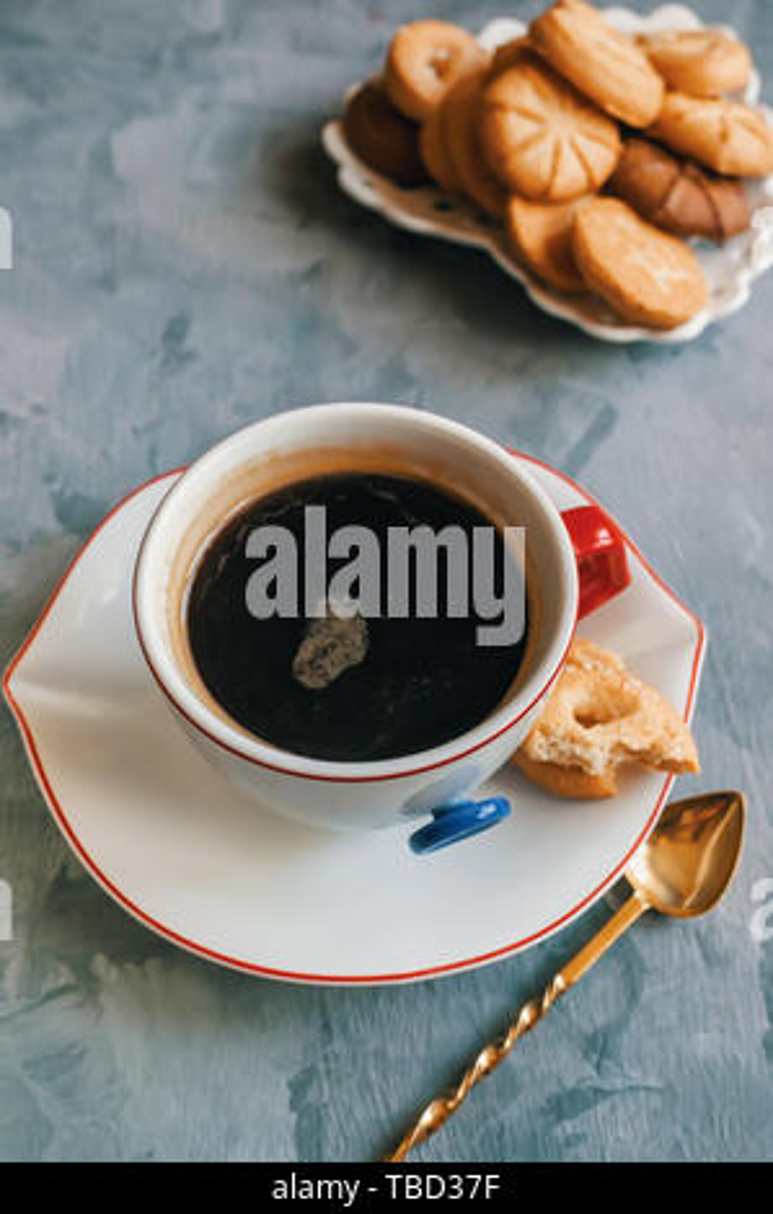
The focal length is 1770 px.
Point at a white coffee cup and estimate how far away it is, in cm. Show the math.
Location: (368, 445)
Opposite edges: (146, 647), (621, 543)
Size in the image = sqrt((621 - 146)^2 + (647 - 543)^2) = 486 px
Actual size ≈ 10.0 cm
Depth = focal length * actual size / size in the image = 1770 * 10.0 / 486 = 36.4 cm
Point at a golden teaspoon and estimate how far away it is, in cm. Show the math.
Location: (660, 887)
Opposite edges: (389, 1161), (743, 796)
Size in the image = sqrt((743 - 389)^2 + (1161 - 796)^2) = 508 px
Actual size ≈ 11.4 cm
Depth = focal length * actual size / size in the image = 1770 * 11.4 / 508 = 39.7 cm
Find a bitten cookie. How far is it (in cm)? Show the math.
Location: (603, 729)
Opposite edges: (523, 742), (681, 719)
Size in the image = sqrt((681 - 523)^2 + (742 - 719)^2) = 160 px
Actual size ≈ 3.4 cm
Depth = focal length * actual size / size in the image = 1770 * 3.4 / 160 = 37.6 cm
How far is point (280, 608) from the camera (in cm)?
37.6
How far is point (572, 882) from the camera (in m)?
0.370
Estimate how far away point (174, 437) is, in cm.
46.8
